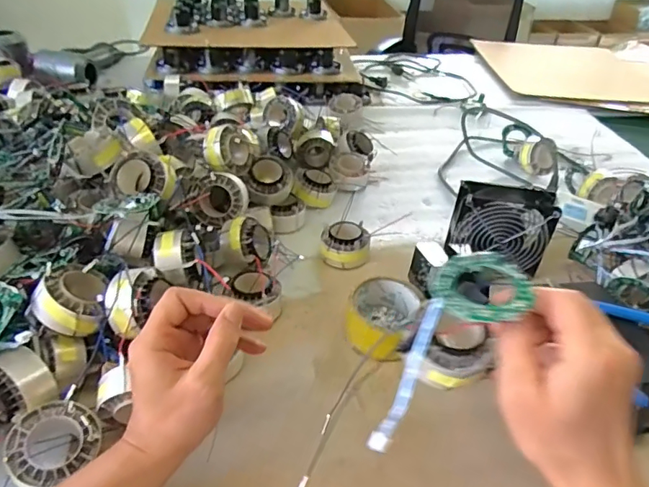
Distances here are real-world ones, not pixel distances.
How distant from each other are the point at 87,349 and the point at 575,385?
1.356 ft

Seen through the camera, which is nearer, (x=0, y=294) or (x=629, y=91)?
(x=0, y=294)

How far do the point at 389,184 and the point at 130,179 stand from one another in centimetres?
43.3

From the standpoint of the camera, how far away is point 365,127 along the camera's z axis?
101.9cm

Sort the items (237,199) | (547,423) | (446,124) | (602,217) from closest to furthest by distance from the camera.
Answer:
(547,423), (237,199), (602,217), (446,124)

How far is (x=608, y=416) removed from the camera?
28.3 centimetres

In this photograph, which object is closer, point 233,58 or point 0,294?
point 0,294

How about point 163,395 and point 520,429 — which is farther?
point 163,395

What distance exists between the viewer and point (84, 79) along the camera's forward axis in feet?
3.385

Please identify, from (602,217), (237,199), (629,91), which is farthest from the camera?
(629,91)

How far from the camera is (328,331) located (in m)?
0.566

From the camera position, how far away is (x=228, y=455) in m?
0.449

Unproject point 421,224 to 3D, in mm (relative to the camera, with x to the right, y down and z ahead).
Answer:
(149, -29, 759)

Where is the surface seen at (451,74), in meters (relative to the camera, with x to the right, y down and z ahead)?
(0.340, -0.452, 1.322)

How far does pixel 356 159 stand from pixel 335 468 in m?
0.503

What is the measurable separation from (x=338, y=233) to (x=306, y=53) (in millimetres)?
614

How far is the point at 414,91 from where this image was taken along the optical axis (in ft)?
3.922

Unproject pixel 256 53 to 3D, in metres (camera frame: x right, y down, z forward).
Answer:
(-0.147, -0.409, 1.082)

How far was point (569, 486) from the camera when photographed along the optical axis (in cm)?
28.5

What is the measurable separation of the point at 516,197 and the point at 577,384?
37.3cm

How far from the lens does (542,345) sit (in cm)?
30.0

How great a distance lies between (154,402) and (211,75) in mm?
848

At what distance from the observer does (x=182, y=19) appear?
109.7 cm
